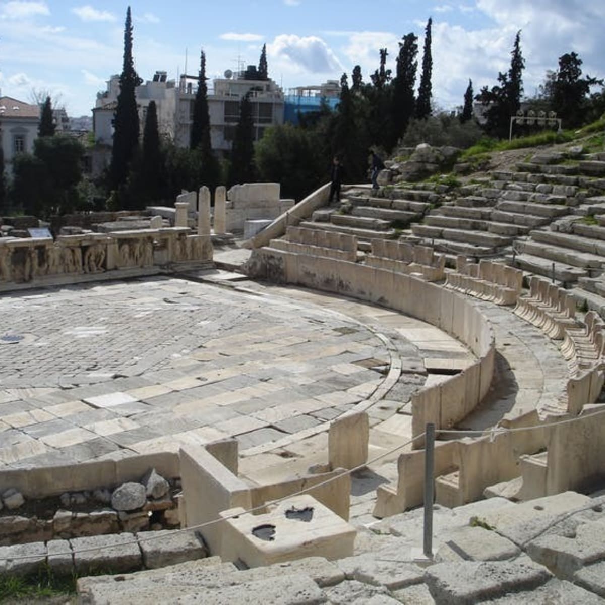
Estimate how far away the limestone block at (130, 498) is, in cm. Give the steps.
Endpoints: (111, 497), (146, 497)
Actual span ~ 30.3 cm
Span in pixels = 146 - 111 = 35 px
Focal length ~ 850 px
Distance = focal length * actual span / span in pixels = 850 * 30.3 / 35 = 735.9 cm
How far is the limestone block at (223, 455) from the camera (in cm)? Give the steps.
Endpoints: (205, 445), (238, 474)
Actual span ~ 36.7 cm
Span in pixels = sqrt((238 - 205)**2 + (474 - 445)**2) = 44 px
Distance = focal length * actual span / span in pixels = 850 * 36.7 / 44 = 709.0 cm
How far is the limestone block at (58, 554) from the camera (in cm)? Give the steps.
Endpoints: (60, 539), (60, 573)
Actual span ~ 21.7 cm
Span in pixels = 573 - 539 = 34 px
Distance = focal length * actual span / span in pixels = 850 * 21.7 / 34 = 542.5 cm
